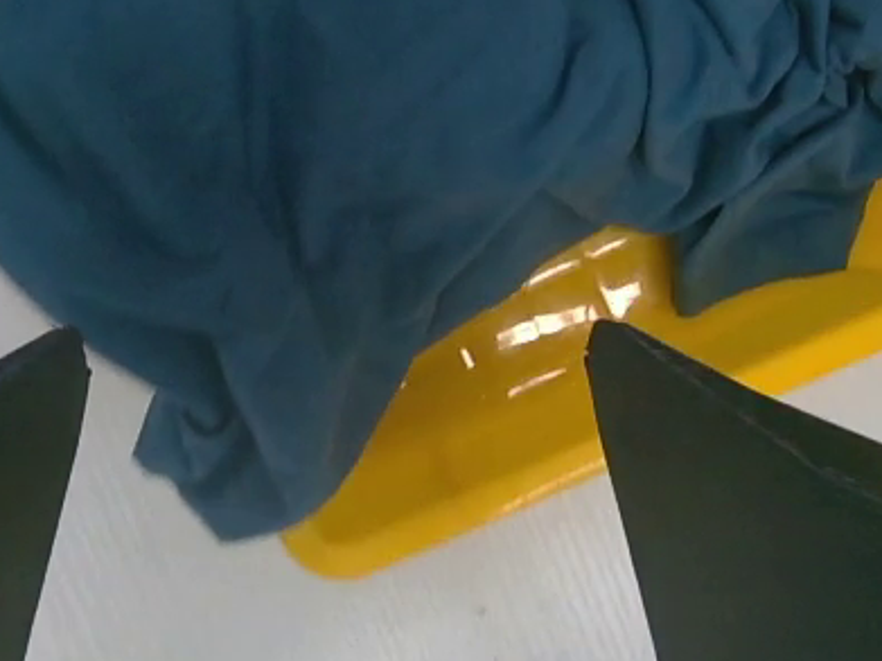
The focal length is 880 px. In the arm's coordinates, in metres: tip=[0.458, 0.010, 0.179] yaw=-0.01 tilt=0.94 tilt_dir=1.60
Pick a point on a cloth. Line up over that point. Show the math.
Cloth: pixel (323, 5)
Spot straight below the gripper: (360, 331)
Gap right in the picture ~ -0.008 m
Gap up in the picture ~ 0.079 m
Picture right, in the arm's axes = (cos(yaw), sin(yaw)) = (cos(-0.01), sin(-0.01)) = (1.000, -0.010)
Picture up, in the arm's axes = (-sin(yaw), cos(yaw)) = (0.010, 1.000)
Move = gap right * picture right + gap up * picture up = -0.008 * (1.000, -0.010) + 0.079 * (0.010, 1.000) = (-0.007, 0.079) m
New position = tip + move = (0.458, 0.010) + (-0.007, 0.079) = (0.451, 0.089) m
Length of the move = sqrt((-0.007)**2 + 0.079**2) = 0.079 m
Already lined up (within 0.02 m)? 0.079 >= 0.02, so no
